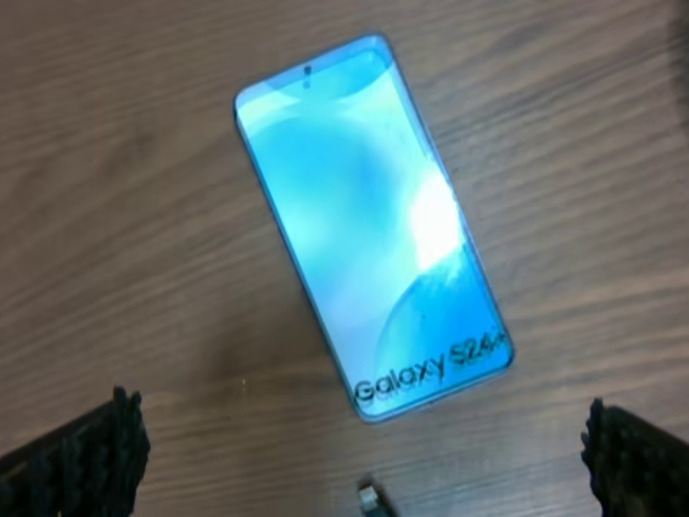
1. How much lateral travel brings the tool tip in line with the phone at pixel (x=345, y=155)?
Left: 1.0 centimeters
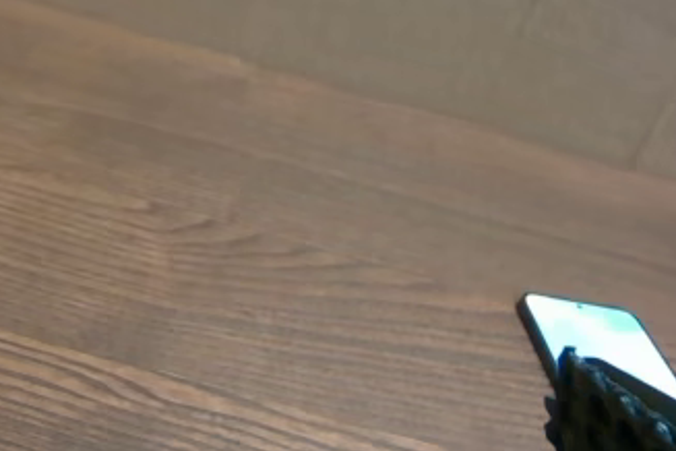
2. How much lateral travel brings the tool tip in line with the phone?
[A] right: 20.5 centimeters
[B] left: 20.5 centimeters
A
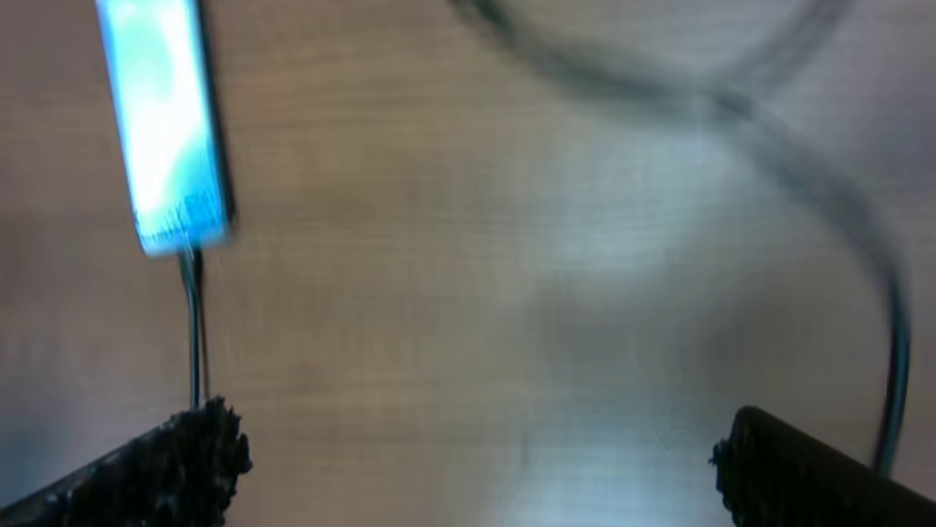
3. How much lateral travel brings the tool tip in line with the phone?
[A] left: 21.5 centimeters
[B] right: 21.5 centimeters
A
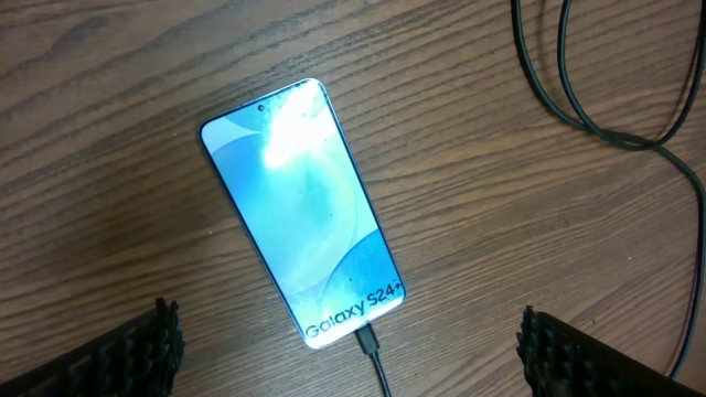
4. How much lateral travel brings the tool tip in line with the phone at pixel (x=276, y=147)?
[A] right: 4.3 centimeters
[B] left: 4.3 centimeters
B
